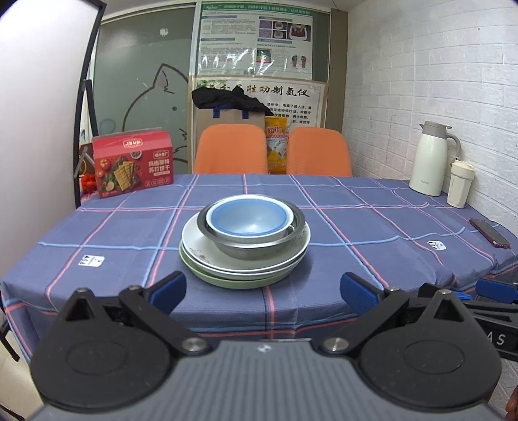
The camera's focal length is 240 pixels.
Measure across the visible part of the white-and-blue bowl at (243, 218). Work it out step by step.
Physical size ≈ 11.3 cm
Edges: (206, 217), (292, 221)
Apparent size = √((292 - 206)² + (221 - 217)²) = 86 px
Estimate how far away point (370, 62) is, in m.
1.126
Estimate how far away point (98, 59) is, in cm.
120.3
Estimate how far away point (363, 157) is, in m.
1.360
